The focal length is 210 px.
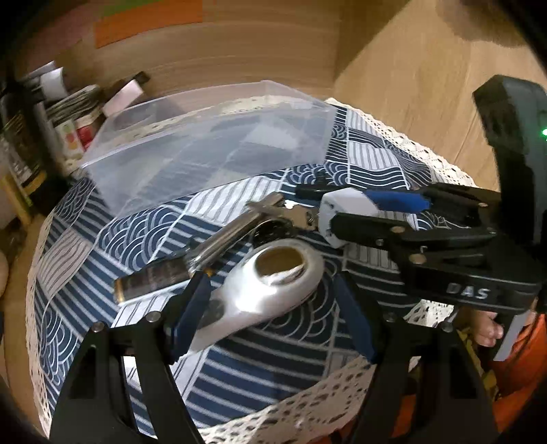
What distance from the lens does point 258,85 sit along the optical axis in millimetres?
285

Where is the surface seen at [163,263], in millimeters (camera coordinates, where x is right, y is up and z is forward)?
(-79, -31, 135)

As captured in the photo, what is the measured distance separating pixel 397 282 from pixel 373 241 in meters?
0.067

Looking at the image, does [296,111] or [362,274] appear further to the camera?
[296,111]

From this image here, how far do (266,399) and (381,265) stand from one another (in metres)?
0.133

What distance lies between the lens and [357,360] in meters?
0.103

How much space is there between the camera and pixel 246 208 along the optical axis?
0.191 meters

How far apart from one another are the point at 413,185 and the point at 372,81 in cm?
27.7

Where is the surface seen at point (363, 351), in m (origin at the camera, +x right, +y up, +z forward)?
(0.034, -0.050, 0.063)

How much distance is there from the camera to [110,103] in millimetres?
218

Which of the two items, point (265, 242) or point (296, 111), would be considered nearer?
point (265, 242)

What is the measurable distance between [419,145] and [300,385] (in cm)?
39.2

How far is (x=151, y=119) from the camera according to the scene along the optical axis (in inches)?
9.89

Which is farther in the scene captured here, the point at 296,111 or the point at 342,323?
the point at 296,111

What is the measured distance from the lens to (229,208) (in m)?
0.190

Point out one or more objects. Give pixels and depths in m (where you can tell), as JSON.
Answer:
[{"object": "metal cylinder", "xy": [154, 281], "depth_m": 0.125}, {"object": "white plug adapter", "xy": [348, 201], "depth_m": 0.140}, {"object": "empty clear plastic bin", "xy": [212, 150]}]

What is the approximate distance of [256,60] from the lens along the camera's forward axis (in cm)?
33.8

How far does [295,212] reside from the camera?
0.589 ft
